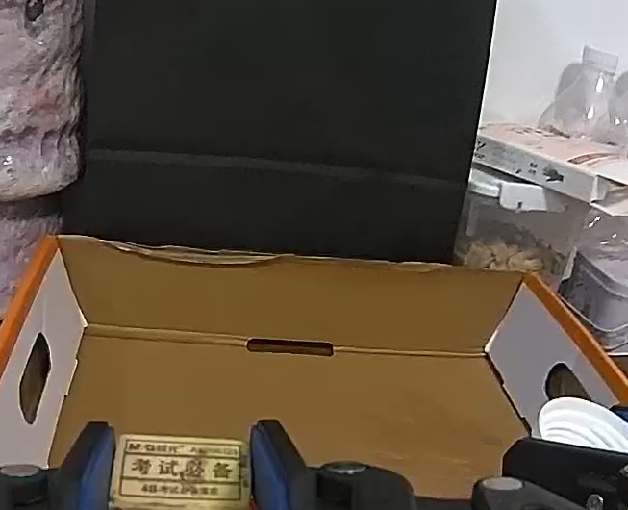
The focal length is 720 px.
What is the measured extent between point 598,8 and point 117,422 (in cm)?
51.7

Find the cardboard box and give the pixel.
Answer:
(380, 381)

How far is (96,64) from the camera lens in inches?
16.12

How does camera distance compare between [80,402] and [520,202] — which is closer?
[80,402]

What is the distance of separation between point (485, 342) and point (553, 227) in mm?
102

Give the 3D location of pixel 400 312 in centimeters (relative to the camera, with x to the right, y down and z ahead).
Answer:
(6.0, 3.9, 48.9)

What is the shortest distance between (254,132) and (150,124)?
6.5cm

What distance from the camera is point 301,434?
40.6 cm

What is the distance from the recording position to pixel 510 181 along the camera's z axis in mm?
503

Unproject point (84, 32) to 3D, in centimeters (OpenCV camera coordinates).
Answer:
(-14.3, -14.3, 42.5)

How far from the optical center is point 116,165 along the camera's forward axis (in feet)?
1.43

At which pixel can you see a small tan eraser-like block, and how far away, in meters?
[178,482], 0.132 meters

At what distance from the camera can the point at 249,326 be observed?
47.8cm

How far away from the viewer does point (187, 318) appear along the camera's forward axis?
0.47 m

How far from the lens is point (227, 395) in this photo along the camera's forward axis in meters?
0.43

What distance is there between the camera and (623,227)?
1.993 feet

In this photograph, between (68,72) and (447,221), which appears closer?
(68,72)

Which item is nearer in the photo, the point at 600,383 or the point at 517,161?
the point at 600,383

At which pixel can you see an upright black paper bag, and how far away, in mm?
[284,73], 435 mm

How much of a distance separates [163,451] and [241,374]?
31.5cm
